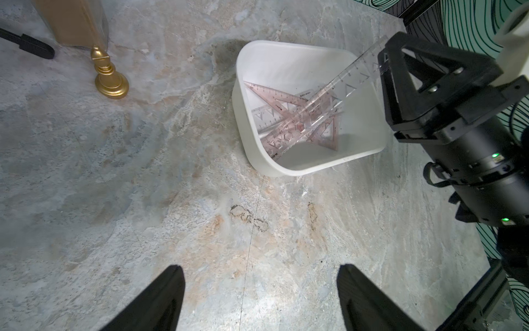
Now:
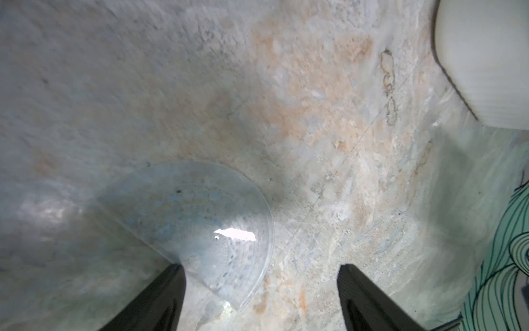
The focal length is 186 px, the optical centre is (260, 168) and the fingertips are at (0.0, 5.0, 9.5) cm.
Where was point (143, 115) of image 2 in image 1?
out of view
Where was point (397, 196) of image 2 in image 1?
[308, 255]
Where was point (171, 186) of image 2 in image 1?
out of view
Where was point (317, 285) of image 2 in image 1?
out of view
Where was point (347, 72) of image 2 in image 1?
[213, 241]
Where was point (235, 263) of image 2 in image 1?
out of view
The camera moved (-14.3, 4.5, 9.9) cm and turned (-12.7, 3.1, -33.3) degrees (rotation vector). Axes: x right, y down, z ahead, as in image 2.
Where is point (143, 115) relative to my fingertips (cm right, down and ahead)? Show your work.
Match in image 1: out of view, so can't triangulate
Estimated depth ≈ 7.5 cm
Right of the camera ≈ -4.8 cm
Down from the camera ≈ -2.0 cm
From the fingertips = (right, down, depth) − fingertips = (-4.8, -2.0, 7.5) − (0.0, 5.0, 9.5) = (-4.8, -7.0, -2.0) cm
Between the fingers? no
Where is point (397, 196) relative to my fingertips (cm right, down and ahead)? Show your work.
Match in image 1: (308, 255)
Lens distortion: small
With the camera's turn undone = (308, 255) rotated by (12.7, -3.1, 33.3) degrees = (255, 218)
Shift in x = 255 − 397 = -142 px
Pixels from centre = 255 − 260 = -5 px
Depth = (focal length × move right − pixels from centre × move ahead) / shift = (186 × (-14.3) − (-5) × 9.9) / (-142) = (-2659.8 − (-49.5)) / (-142) = -2610.3 / (-142) = 18.4 cm
Right of the camera ≈ 13.6 cm
Down from the camera ≈ 2.6 cm
From the fingertips = (right, down, depth) − fingertips = (13.6, 2.6, 18.4) − (0.0, 5.0, 9.5) = (13.6, -2.4, 8.9) cm
Between the fingers? no
